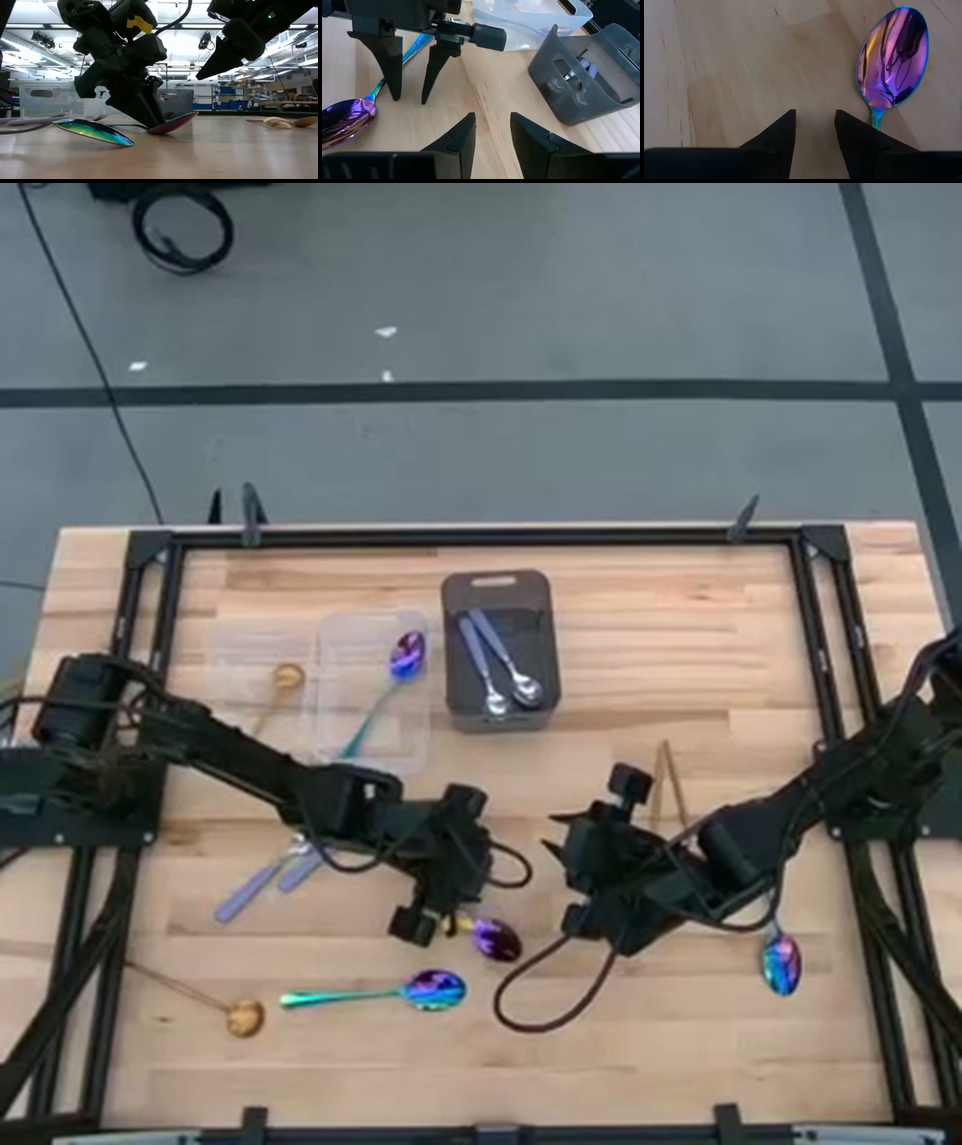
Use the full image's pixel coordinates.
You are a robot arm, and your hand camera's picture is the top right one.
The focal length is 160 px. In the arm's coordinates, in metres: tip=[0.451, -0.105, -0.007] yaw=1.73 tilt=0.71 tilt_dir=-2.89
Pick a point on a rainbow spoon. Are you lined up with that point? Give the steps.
Rainbow spoon: at (892, 57)
Where the gripper would land if lowered vertically: (818, 119)
Error right in the image ≈ 0.042 m
Error up in the image ≈ 0.028 m
Image right, in the arm's axes = (cos(yaw), sin(yaw)) = (cos(1.73), sin(1.73)) = (-0.159, 0.987)
Image up, in the arm's axes = (-sin(yaw), cos(yaw)) = (-0.987, -0.159)
Move = error right × image right + error up × image up = 0.042 × (-0.159, 0.987) + 0.028 × (-0.987, -0.159) = (-0.034, 0.037) m
Target = tip + move = (0.451, -0.105) + (-0.034, 0.037) = (0.417, -0.068) m
Distance to move = √((-0.034)² + 0.037²) = 0.050 m
Lined up (within 0.02 m)? 0.050 ≥ 0.02, so no
